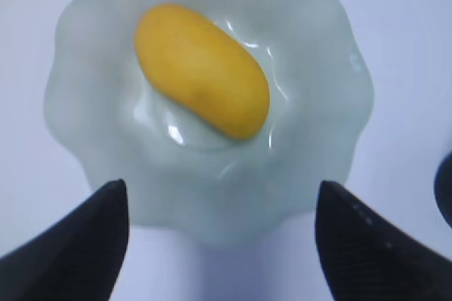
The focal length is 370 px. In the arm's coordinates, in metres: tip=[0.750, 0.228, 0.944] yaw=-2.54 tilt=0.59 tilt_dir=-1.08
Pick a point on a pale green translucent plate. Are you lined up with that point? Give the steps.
Pale green translucent plate: pixel (209, 185)
Where the gripper would land: (202, 196)
Error right in the picture ≈ 0.005 m
Error up in the picture ≈ 0.007 m
Picture right, in the arm's axes = (cos(yaw), sin(yaw)) = (cos(-2.54), sin(-2.54)) = (-0.824, -0.566)
Picture up, in the arm's axes = (-sin(yaw), cos(yaw)) = (0.566, -0.824)
Move = error right × picture right + error up × picture up = 0.005 × (-0.824, -0.566) + 0.007 × (0.566, -0.824) = (0.000, -0.009) m
Target = tip + move = (0.750, 0.228) + (0.000, -0.009) = (0.750, 0.219) m
Length of the move = √(0.000² + (-0.009)²) = 0.009 m
Lined up (within 0.02 m)? 0.009 < 0.02, so yes
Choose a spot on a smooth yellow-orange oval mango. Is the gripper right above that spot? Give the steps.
Smooth yellow-orange oval mango: pixel (191, 60)
Where the gripper would land: (202, 196)
Error right in the picture ≈ -0.010 m
Error up in the picture ≈ 0.088 m
Picture right, in the arm's axes = (cos(yaw), sin(yaw)) = (cos(-2.54), sin(-2.54)) = (-0.824, -0.566)
Picture up, in the arm's axes = (-sin(yaw), cos(yaw)) = (0.566, -0.824)
Move = error right × picture right + error up × picture up = -0.010 × (-0.824, -0.566) + 0.088 × (0.566, -0.824) = (0.058, -0.067) m
Target = tip + move = (0.750, 0.228) + (0.058, -0.067) = (0.808, 0.161) m
Length of the move = √(0.058² + (-0.067)²) = 0.089 m
Lined up (within 0.02 m)? 0.089 ≥ 0.02, so no
